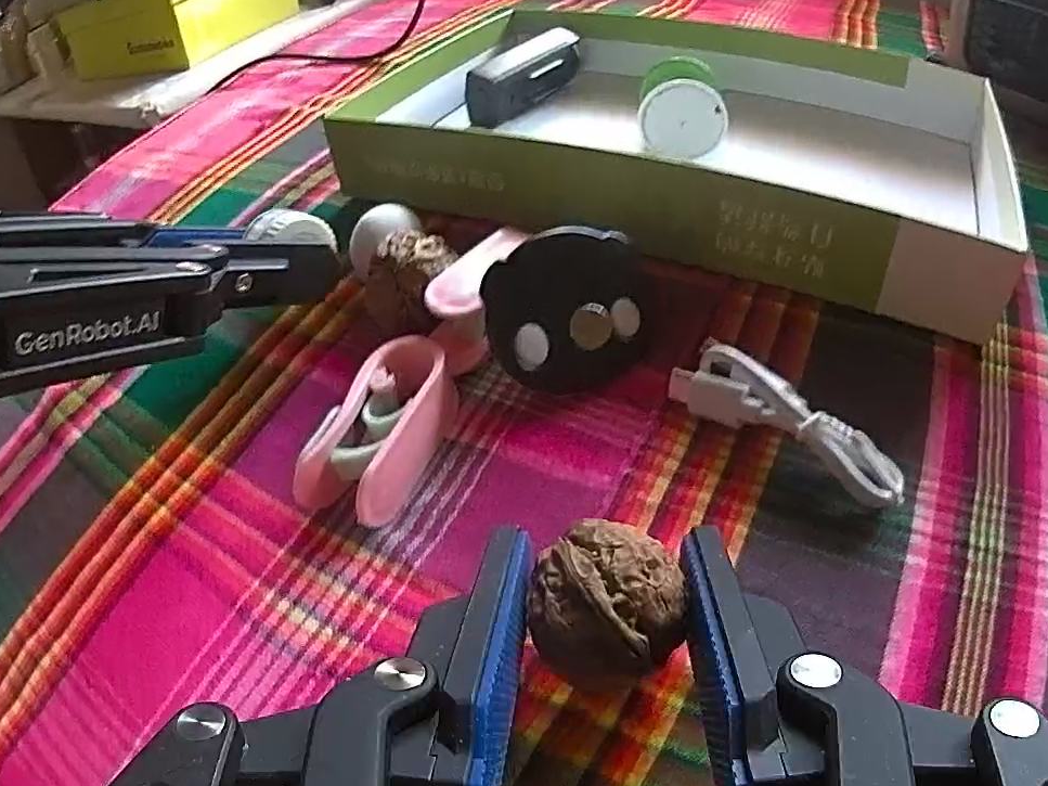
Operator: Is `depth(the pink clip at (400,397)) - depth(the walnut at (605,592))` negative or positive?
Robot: positive
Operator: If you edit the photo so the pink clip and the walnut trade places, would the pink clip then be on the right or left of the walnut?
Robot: right
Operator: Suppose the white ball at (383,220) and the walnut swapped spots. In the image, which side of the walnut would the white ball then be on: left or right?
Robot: right
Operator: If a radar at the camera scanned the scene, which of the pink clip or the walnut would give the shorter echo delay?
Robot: the walnut
